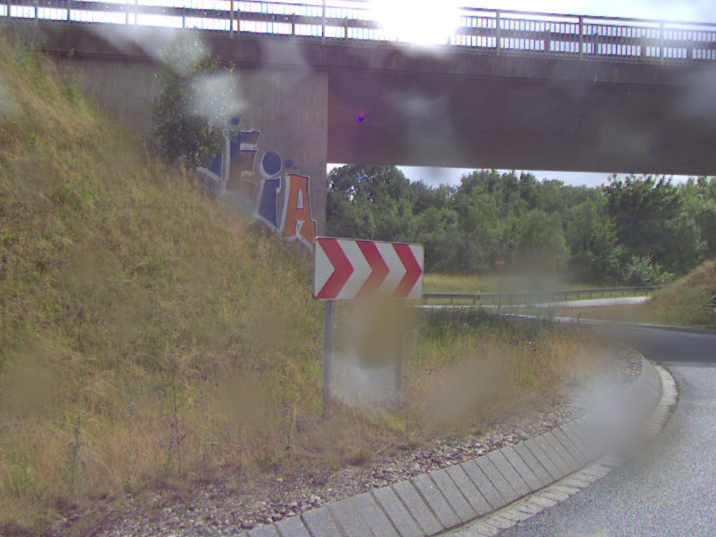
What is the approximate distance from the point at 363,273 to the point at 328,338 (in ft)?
11.8

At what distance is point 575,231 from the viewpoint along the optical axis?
247ft

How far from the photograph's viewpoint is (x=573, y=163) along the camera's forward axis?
28214mm

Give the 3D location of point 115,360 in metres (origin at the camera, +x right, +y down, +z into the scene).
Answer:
(-2.52, 0.92, 7.15)

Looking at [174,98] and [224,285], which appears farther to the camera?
[174,98]

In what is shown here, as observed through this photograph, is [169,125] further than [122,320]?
Yes

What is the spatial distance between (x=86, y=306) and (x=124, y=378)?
48.8 inches

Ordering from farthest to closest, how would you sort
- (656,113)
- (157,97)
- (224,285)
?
(656,113)
(157,97)
(224,285)

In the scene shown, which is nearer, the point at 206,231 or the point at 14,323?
the point at 14,323

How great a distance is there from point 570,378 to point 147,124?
8631 mm

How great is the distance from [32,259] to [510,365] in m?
5.66

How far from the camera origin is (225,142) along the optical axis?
1616 centimetres

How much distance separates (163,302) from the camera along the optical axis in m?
8.47

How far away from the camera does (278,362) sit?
27.7 ft

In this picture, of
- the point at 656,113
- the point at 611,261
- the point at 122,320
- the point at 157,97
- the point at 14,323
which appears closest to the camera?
the point at 14,323

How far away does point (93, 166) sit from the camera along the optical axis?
10674 mm

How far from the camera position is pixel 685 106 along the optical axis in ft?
66.0

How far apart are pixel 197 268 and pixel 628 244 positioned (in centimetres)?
7467

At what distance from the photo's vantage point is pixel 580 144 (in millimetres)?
23278

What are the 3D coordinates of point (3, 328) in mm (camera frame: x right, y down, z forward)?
(-3560, 577, 6799)

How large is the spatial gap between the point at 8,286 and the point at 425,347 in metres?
6.12

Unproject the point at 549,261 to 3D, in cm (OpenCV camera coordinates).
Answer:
(1866, -64, 7335)

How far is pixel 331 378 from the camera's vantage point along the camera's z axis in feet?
27.3
